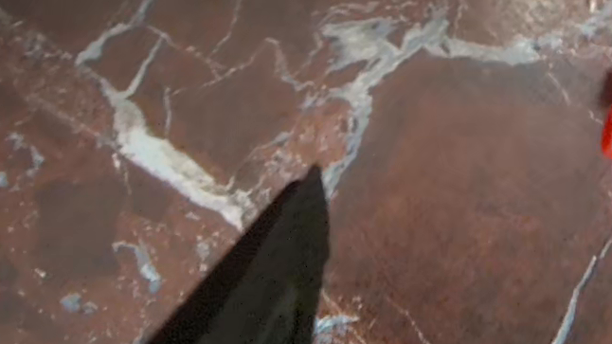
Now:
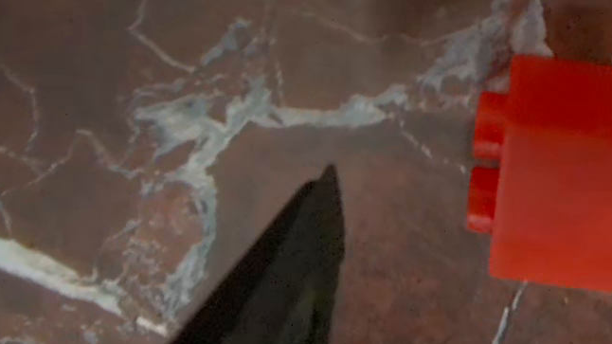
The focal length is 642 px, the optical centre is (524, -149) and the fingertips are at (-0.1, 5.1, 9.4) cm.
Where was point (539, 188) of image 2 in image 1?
out of view
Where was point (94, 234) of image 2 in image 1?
[244, 142]
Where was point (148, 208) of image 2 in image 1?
[303, 121]
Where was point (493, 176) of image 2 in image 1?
out of view
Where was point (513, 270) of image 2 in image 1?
out of view
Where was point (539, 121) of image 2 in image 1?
out of view
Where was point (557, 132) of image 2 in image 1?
out of view
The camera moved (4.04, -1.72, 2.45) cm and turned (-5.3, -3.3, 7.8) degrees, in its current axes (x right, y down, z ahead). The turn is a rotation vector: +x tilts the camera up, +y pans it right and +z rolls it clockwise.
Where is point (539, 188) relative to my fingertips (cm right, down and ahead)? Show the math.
Match in image 1: out of view, so can't triangulate
Estimated depth ≈ 9.7 cm
Right of the camera ≈ 0.2 cm
Down from the camera ≈ 4.8 cm
Offset = (right, down, depth) − fingertips = (0.2, 4.8, 9.7) − (-0.1, 5.1, 9.4) = (0.3, -0.3, 0.3) cm
Between the fingers? yes
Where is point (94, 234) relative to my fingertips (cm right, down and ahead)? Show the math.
Match in image 1: (244, 142)
Lens distortion: small
Corrected for the turn = (244, 142) rotated by (5.3, 3.3, -7.8) degrees = (332, 98)
Shift in x = 332 − 94 = 238 px
Pixels from centre = 332 − 524 = -192 px
Depth = (focal length × move right − pixels from centre × move ahead) ÷ shift = (642 × 4.04 − (-192) × 2.45) ÷ 238 = (2593.68 − (-470.4)) ÷ 238 = 3064.08 ÷ 238 = 12.9 cm
Right of the camera ≈ -8.7 cm
Down from the camera ≈ 7.2 cm
Offset = (right, down, depth) − fingertips = (-8.7, 7.2, 12.9) − (-0.1, 5.1, 9.4) = (-8.6, 2.1, 3.5) cm
Between the fingers? no
